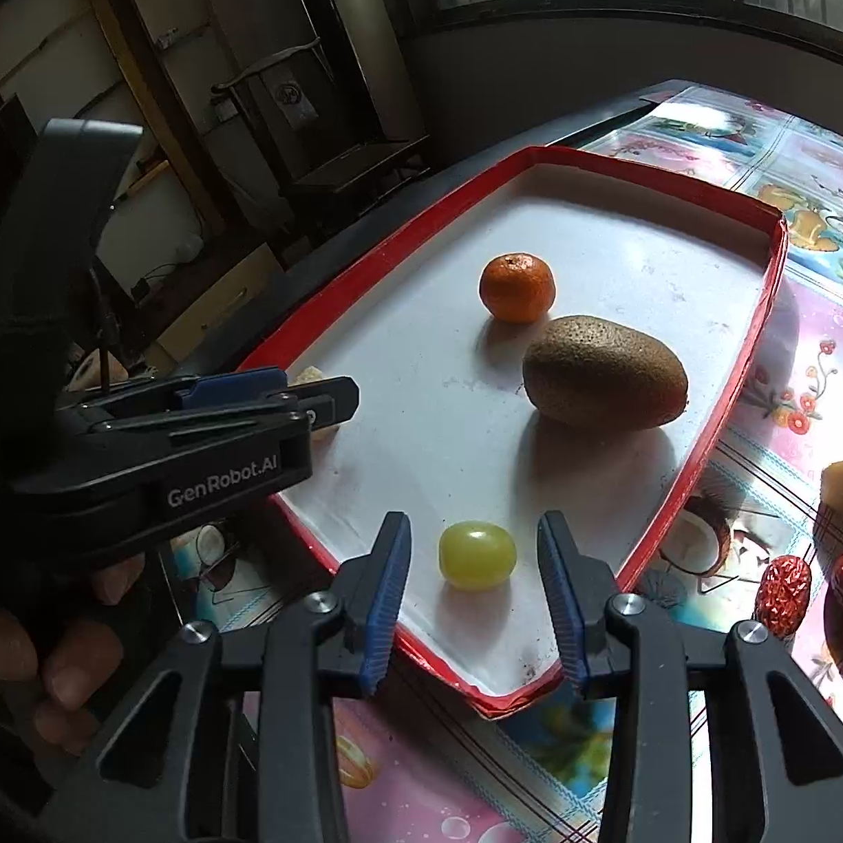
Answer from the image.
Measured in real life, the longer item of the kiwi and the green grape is the kiwi.
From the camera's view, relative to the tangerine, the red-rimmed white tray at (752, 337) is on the right.
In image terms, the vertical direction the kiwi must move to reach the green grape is down.
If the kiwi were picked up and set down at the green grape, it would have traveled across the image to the left.
